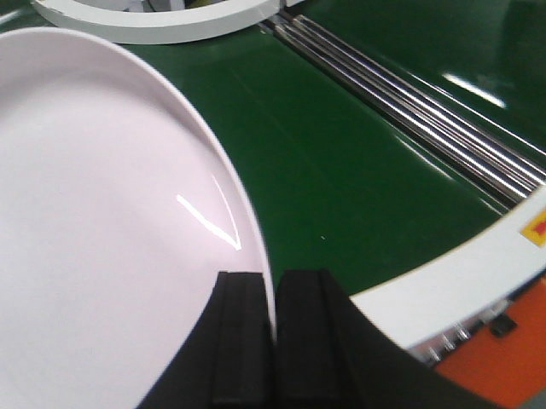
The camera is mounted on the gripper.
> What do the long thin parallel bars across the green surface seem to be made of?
Shiny metal.
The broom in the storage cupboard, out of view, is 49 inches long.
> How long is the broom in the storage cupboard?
The broom is 49 inches long.
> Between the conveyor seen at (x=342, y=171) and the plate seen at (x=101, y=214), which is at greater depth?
Of the conveyor seen at (x=342, y=171) and the plate seen at (x=101, y=214), the more distant from the viewpoint is the conveyor.
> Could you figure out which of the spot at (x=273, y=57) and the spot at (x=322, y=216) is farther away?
Seen from the camera, of the spot at (x=273, y=57) and the spot at (x=322, y=216) the further one is the spot at (x=273, y=57).
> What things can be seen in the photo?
A pale round plate-like object, a dark green belt-like surface, white side rails, metal bars and black gripper fingers.
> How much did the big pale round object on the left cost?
Can't tell from the photo.
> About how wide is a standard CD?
A standard CD is about 12 centimetres across.
